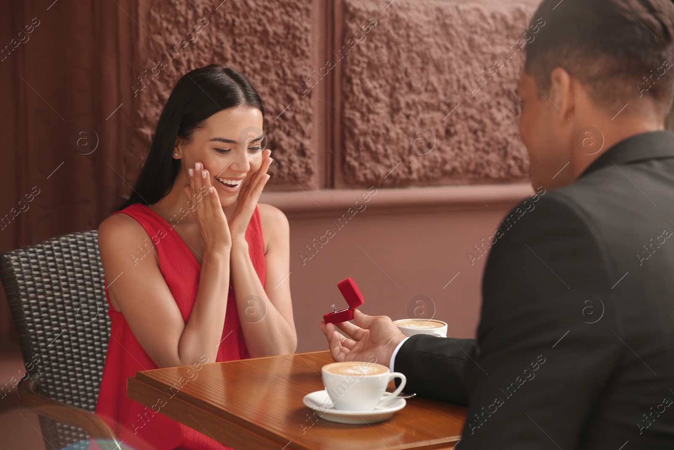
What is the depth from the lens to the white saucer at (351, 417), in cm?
271.4
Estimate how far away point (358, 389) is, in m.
2.714
